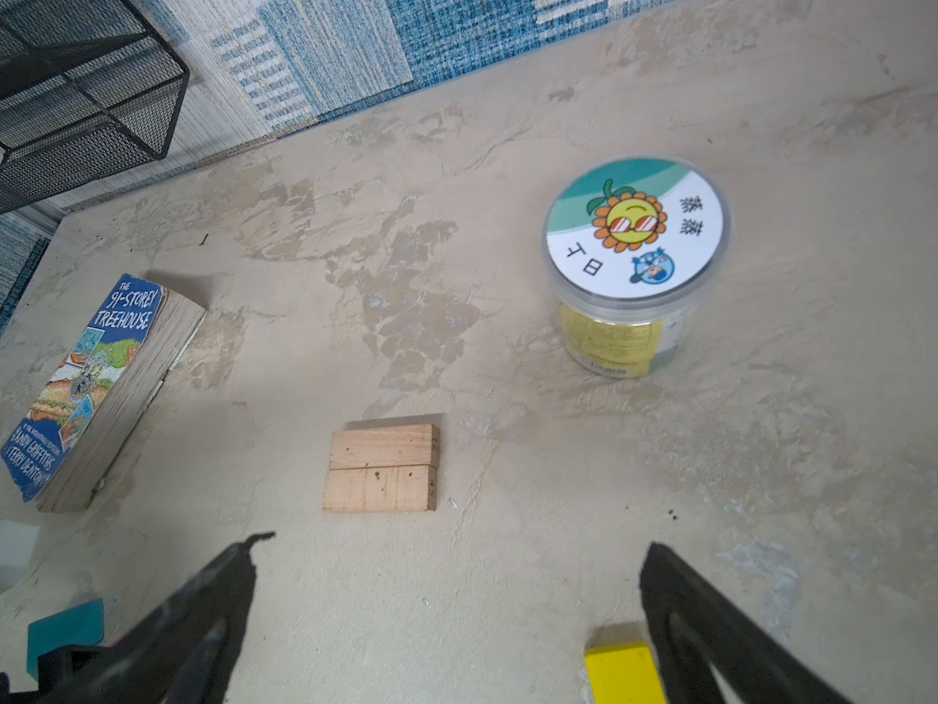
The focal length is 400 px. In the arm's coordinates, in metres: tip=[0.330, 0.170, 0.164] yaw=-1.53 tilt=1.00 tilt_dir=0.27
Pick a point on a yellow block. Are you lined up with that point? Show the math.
Yellow block: pixel (620, 666)
Where the gripper would land if lowered straight down: (536, 572)
Offset right in the image ~ 0.037 m
Offset up in the image ~ -0.037 m
Image right, in the arm's axes = (cos(yaw), sin(yaw)) = (cos(-1.53), sin(-1.53)) = (0.041, -0.999)
Image up, in the arm's axes = (-sin(yaw), cos(yaw)) = (0.999, 0.041)
Move = offset right * image right + offset up * image up = 0.037 * (0.041, -0.999) + (-0.037) * (0.999, 0.041) = (-0.035, -0.038) m
Target = tip + move = (0.330, 0.170) + (-0.035, -0.038) = (0.295, 0.132) m
Length of the move = sqrt((-0.035)**2 + (-0.038)**2) = 0.052 m
Lined up (within 0.02 m)? 0.052 >= 0.02, so no
